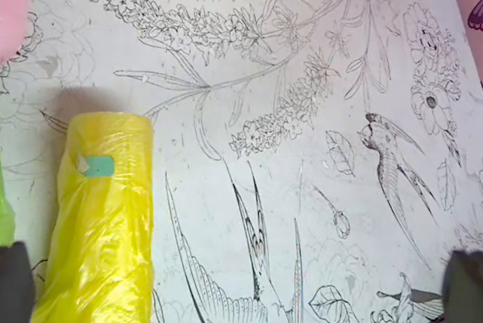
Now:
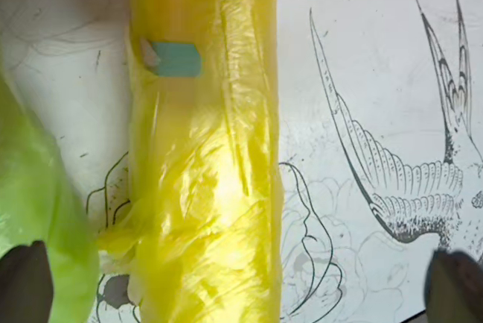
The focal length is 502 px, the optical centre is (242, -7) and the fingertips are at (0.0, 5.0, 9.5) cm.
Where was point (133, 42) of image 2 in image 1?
[70, 159]
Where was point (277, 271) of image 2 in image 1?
out of view
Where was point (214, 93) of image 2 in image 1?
[120, 187]
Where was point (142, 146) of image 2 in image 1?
[68, 231]
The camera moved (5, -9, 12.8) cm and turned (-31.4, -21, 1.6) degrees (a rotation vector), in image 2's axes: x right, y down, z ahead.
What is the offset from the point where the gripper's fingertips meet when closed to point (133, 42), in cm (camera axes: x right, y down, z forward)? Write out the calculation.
Match in image 1: (70, 159)
Lens distortion: small, but non-square pixels can throw off triangulation
Estimated depth: about 16.4 cm
Right of the camera = (x - centre x) * depth / focal length = (133 - 242) * 16.4 / 502 = -3.6 cm
Down from the camera = (y - centre y) * depth / focal length = (42 - (-7)) * 16.4 / 502 = 1.6 cm
From the fingertips = (right, down, depth) - fingertips = (-3.6, 1.6, 16.4) - (0.0, 5.0, 9.5) = (-3.6, -3.4, 6.9) cm
Would closing now pinch that exact spot? no
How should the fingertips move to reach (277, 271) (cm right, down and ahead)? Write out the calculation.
Match in image 1: out of view, so can't triangulate
Estimated depth: about 17.7 cm
Right of the camera: about 1.3 cm
Down from the camera: about 9.2 cm
From the fingertips = (right, down, depth) - fingertips = (1.3, 9.2, 17.7) - (0.0, 5.0, 9.5) = (1.3, 4.2, 8.2) cm
Would closing now pinch that exact spot? no
